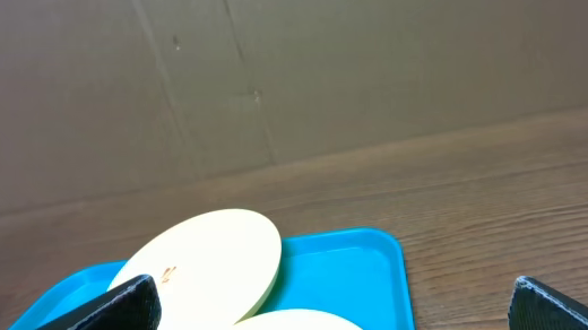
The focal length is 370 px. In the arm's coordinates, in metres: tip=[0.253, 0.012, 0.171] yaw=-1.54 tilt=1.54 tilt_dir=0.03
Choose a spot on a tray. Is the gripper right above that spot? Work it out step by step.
Tray: at (342, 275)
Going straight down, the gripper lands: below the picture
Gap right in the picture: about -0.033 m
Gap up in the picture: about 0.204 m
Picture right, in the arm's axes = (cos(yaw), sin(yaw)) = (cos(-1.54), sin(-1.54)) = (0.031, -1.000)
Picture up, in the arm's axes = (-sin(yaw), cos(yaw)) = (1.000, 0.031)
Move = gap right * picture right + gap up * picture up = -0.033 * (0.031, -1.000) + 0.204 * (1.000, 0.031) = (0.203, 0.039) m
New position = tip + move = (0.253, 0.012) + (0.203, 0.039) = (0.456, 0.051) m
Length of the move = sqrt(0.203^2 + 0.039^2) = 0.207 m
Lined up (within 0.02 m)? 0.207 >= 0.02, so no
